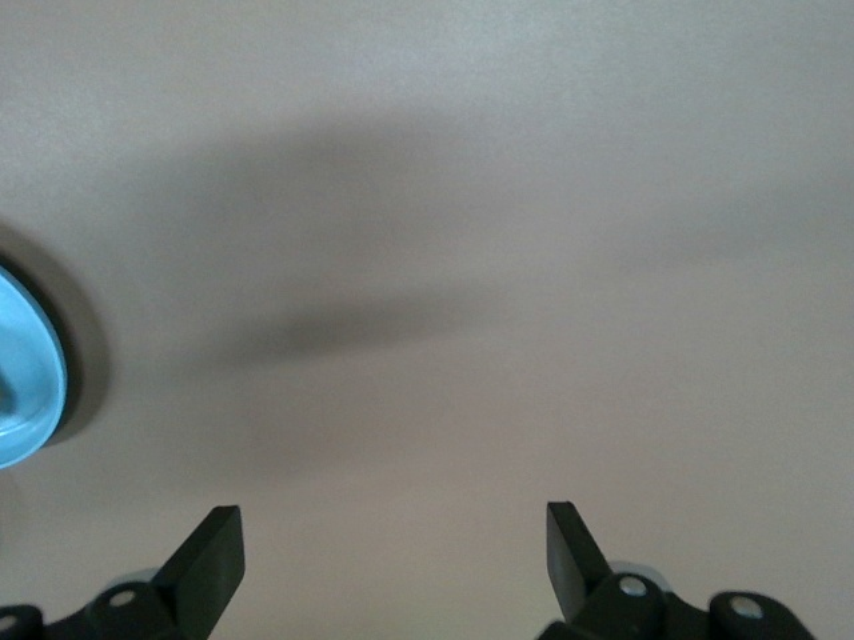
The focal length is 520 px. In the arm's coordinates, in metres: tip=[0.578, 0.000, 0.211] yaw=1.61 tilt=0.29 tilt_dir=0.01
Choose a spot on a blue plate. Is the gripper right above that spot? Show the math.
Blue plate: pixel (34, 376)
Where the gripper would land: (413, 287)
Offset right in the picture ≈ -0.280 m
Offset up in the picture ≈ -0.061 m
Picture right, in the arm's axes = (cos(yaw), sin(yaw)) = (cos(1.61), sin(1.61)) = (-0.039, 0.999)
Picture up, in the arm's axes = (-sin(yaw), cos(yaw)) = (-0.999, -0.039)
Move = offset right * picture right + offset up * picture up = -0.280 * (-0.039, 0.999) + (-0.061) * (-0.999, -0.039) = (0.072, -0.277) m
New position = tip + move = (0.578, 0.000) + (0.072, -0.277) = (0.650, -0.277) m
Length of the move = sqrt(0.072^2 + (-0.277)^2) = 0.286 m
Lined up (within 0.02 m)? 0.286 >= 0.02, so no
